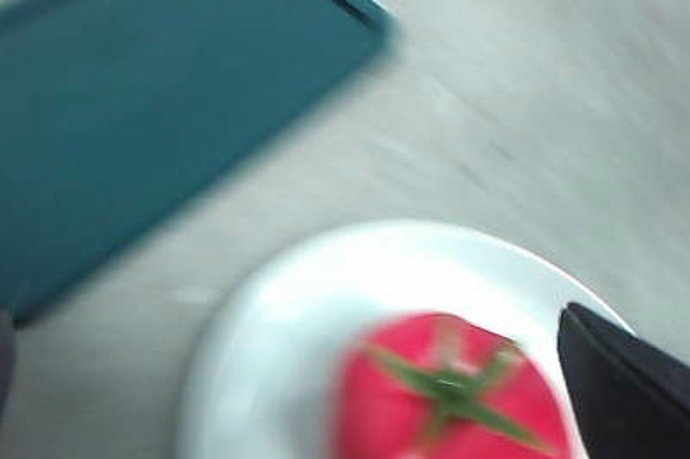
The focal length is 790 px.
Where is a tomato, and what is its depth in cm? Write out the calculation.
Pixel: (447, 426)
Opposite edges: (331, 434), (567, 434)
Size in the image = 567 − 331 = 236 px
True size ≈ 7.3 cm
Distance = focal length × true size / size in the image = 790 × 7.3 / 236 = 24.4 cm
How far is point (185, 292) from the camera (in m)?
0.33
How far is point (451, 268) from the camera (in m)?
0.34
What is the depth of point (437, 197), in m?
0.38
